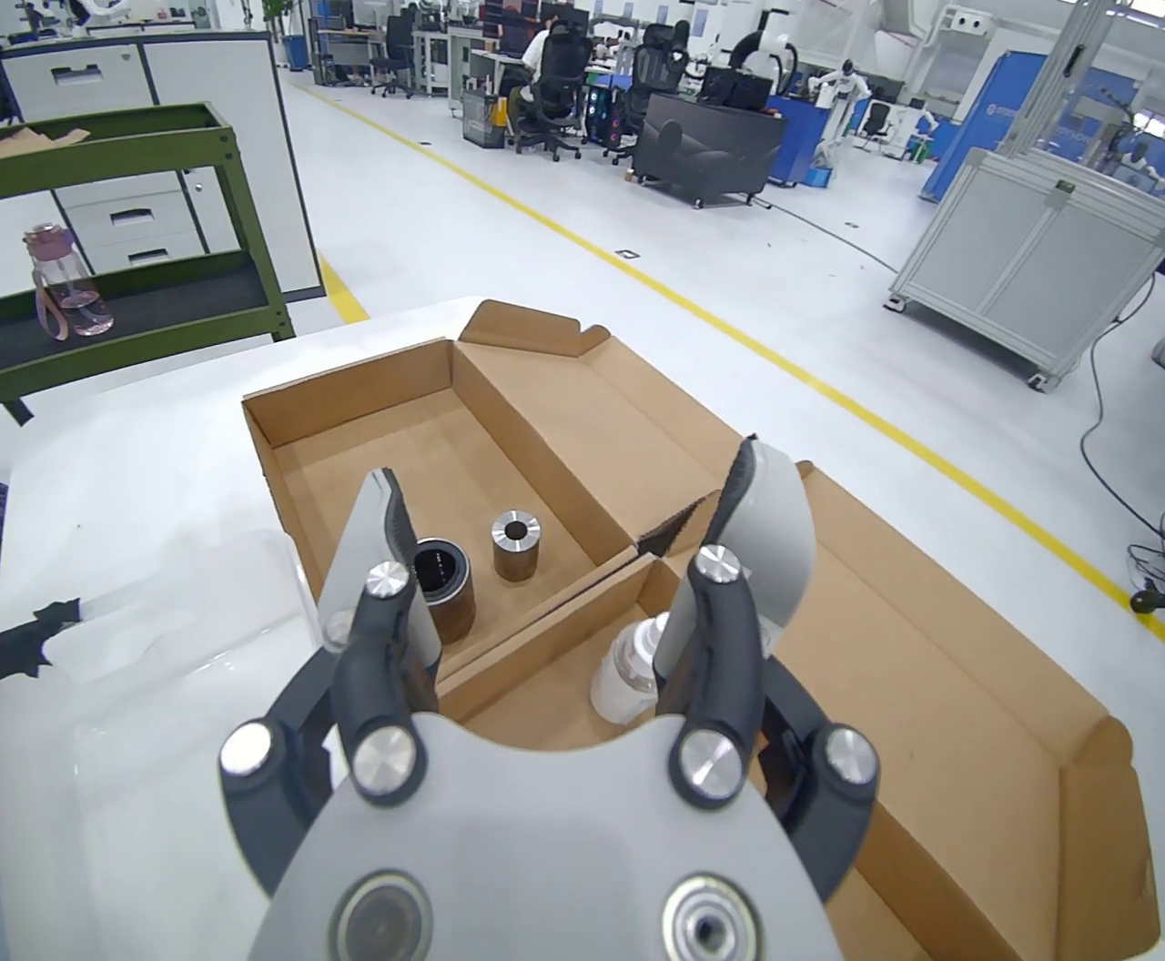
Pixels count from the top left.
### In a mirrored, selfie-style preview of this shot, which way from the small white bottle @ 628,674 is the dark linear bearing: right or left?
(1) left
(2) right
(2)

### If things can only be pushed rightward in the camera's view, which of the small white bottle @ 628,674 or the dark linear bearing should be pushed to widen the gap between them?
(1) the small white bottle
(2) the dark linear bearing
(1)

